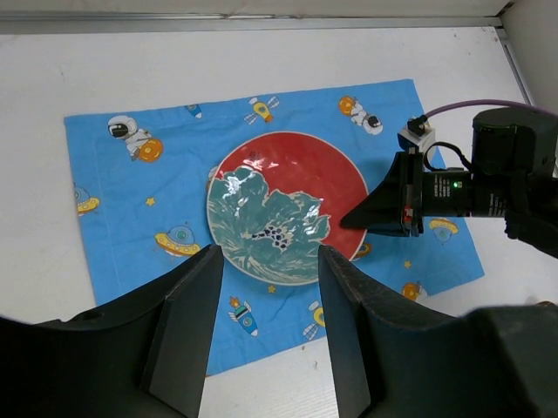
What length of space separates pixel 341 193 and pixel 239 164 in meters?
0.153

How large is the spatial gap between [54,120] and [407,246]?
52.3cm

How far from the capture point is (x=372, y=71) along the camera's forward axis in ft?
1.939

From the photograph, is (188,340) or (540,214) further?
(540,214)

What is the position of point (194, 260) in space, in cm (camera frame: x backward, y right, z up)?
(-12.1, -3.1, -1.7)

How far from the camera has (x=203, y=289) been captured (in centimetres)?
11.6

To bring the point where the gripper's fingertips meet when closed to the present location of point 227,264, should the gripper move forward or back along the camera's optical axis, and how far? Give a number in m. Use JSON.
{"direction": "forward", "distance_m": 0.297}

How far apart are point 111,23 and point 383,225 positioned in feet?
1.578

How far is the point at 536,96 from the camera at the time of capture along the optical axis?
703mm

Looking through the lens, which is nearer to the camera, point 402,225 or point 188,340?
point 188,340

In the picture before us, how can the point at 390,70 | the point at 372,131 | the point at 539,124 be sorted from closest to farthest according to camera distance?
the point at 539,124 < the point at 372,131 < the point at 390,70

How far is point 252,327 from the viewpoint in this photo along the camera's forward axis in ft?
1.427

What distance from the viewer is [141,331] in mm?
66

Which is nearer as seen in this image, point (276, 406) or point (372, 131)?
point (276, 406)

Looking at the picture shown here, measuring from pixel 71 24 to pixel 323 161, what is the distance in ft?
1.328

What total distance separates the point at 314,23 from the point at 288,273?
436mm

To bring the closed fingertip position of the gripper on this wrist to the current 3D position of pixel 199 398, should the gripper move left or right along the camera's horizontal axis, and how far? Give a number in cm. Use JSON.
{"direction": "left", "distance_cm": 2.1}

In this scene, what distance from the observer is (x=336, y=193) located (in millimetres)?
498

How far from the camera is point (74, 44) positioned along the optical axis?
1.538 feet

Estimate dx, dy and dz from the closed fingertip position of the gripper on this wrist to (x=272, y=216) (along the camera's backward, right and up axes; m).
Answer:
(-0.321, -0.007, 0.013)

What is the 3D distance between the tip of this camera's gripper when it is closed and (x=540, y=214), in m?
0.314

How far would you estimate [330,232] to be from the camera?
48.3 centimetres

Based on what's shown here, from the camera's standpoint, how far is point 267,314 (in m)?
0.443

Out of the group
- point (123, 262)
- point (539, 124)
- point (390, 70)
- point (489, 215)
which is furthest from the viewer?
point (390, 70)

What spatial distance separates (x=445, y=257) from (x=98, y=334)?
22.15 inches

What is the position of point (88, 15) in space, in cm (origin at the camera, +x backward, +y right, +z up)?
(-48.6, -27.8, 28.7)

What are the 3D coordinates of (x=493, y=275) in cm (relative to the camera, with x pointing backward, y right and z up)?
(-54.9, 34.4, -10.0)
